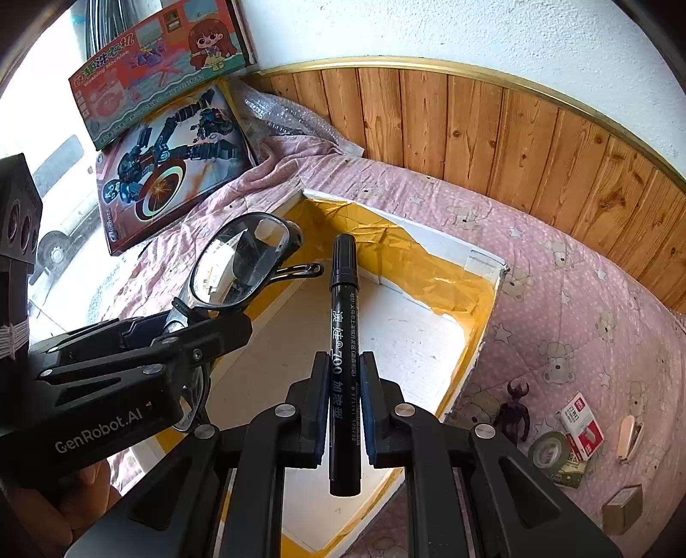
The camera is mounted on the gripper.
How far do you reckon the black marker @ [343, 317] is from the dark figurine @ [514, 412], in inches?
approx 8.7 in
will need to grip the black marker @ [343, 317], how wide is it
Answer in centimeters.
That'd be about 1.3 cm.
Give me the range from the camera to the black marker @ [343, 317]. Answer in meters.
Its depth is about 0.125 m.
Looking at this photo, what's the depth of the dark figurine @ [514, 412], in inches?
8.1 in, roughly.
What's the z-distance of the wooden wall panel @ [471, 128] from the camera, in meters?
0.340 m.
